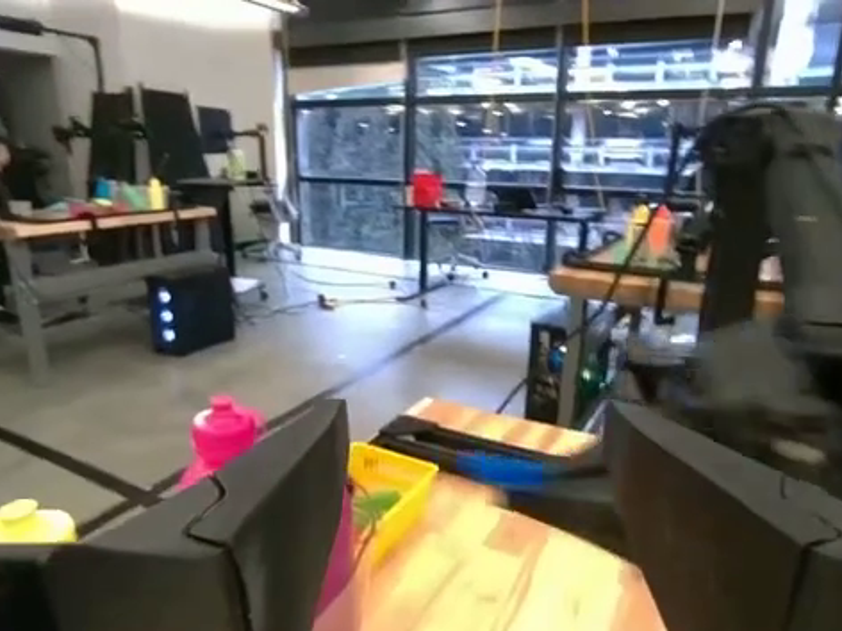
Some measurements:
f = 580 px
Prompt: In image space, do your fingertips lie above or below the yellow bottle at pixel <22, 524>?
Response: In the picture, the fingertips are above the yellow bottle at pixel <22, 524>.

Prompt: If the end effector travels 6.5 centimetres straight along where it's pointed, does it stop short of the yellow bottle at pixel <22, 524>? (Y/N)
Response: Y

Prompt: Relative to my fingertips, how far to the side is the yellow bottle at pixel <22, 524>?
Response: 22.6 centimetres left, approximately.

